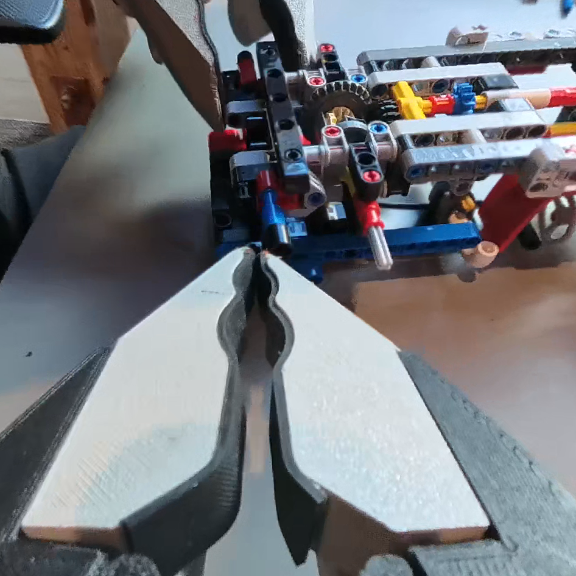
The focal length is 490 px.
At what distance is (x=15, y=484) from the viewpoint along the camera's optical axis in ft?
0.217

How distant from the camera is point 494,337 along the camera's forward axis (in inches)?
8.13

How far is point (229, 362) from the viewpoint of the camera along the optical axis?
0.307 ft

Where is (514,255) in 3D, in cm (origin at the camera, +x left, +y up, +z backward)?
(-10.2, 1.4, -23.2)

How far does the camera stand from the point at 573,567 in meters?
0.062

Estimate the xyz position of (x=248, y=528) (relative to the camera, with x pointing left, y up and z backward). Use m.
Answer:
(0.014, -0.079, -0.158)

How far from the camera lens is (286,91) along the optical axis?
7.26 inches

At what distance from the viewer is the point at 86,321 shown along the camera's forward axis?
0.644ft

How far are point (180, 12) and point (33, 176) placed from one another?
0.841 ft

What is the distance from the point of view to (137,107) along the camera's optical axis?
276 millimetres

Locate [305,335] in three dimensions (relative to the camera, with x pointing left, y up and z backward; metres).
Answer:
(-0.003, -0.010, -0.101)

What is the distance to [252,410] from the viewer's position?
180 millimetres

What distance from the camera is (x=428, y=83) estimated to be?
0.195 metres
